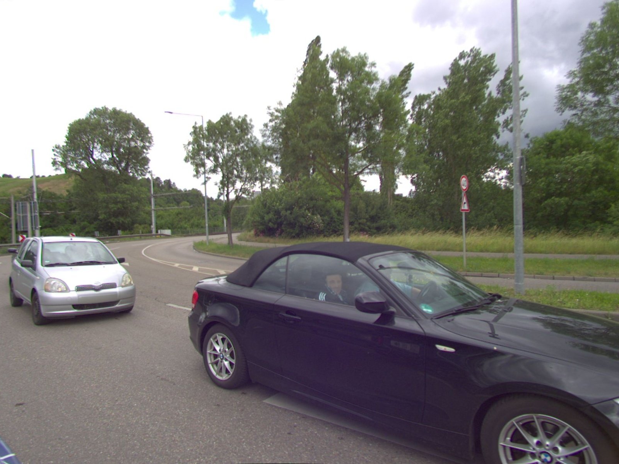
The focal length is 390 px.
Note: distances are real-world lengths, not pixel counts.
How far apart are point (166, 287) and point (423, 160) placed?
41.0 ft

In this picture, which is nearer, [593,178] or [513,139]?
[513,139]

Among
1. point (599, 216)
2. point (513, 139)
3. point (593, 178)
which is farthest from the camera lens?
point (599, 216)

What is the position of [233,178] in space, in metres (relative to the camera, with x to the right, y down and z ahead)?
(-5.02, -3.47, 25.12)

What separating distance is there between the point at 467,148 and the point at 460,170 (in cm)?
305

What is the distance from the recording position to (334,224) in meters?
34.6

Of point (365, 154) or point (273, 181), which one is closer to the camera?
point (365, 154)

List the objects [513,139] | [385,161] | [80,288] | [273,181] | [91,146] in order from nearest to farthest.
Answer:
[80,288]
[513,139]
[385,161]
[273,181]
[91,146]

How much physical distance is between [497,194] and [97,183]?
65978 millimetres

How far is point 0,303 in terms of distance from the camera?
28.3ft

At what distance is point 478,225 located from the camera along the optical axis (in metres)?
39.3

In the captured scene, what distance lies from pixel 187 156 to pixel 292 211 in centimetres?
1265

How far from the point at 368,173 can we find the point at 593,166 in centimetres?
2287

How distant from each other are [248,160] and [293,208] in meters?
8.21

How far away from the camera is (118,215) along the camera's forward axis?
72059 millimetres

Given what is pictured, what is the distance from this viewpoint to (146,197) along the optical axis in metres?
75.2

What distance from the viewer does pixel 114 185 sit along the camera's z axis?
7213 cm

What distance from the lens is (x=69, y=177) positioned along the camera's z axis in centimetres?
6772

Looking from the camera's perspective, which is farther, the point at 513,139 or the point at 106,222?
the point at 106,222

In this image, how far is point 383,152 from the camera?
1755cm

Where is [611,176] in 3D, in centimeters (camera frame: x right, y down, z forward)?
(2596, -470, 3532)

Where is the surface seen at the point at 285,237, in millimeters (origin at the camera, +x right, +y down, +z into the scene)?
(-2225, 491, 34588)

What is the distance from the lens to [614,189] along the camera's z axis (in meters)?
40.9
